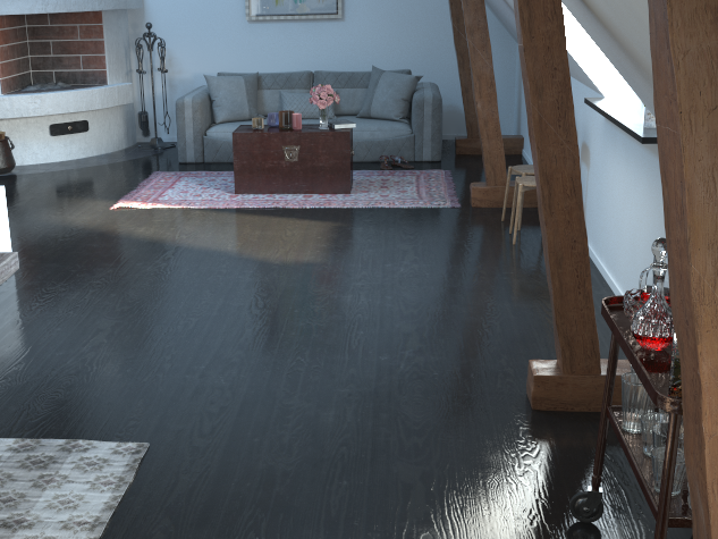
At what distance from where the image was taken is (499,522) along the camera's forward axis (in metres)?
3.16

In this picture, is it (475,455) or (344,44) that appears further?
(344,44)

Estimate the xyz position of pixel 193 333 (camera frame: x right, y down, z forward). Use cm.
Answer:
(-80, 31, 484)

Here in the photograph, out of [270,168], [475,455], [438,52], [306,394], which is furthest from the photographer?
[438,52]

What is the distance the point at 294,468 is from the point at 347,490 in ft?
0.81

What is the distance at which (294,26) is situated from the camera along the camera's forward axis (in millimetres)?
10159

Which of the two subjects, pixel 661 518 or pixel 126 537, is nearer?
pixel 661 518

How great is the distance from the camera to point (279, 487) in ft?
11.0

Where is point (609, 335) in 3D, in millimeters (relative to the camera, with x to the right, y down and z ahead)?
(1171, 309, 4794)

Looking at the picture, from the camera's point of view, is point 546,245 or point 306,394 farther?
point 306,394

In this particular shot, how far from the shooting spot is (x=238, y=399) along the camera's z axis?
4.07m

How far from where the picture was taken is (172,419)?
3887 millimetres

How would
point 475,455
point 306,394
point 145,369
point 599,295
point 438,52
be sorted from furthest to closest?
point 438,52
point 599,295
point 145,369
point 306,394
point 475,455

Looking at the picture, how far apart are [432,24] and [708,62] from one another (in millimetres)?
8815

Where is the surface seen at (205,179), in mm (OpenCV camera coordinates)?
(-1305, -763, 8515)

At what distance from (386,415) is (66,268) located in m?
2.81

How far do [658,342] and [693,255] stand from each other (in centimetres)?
99

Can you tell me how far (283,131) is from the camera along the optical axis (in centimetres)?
785

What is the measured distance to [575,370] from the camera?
393 centimetres

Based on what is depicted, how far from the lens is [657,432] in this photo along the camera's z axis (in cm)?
265

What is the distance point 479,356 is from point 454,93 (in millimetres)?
6160

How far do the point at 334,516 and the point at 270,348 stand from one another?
1538mm

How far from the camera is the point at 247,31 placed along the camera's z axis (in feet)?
33.4
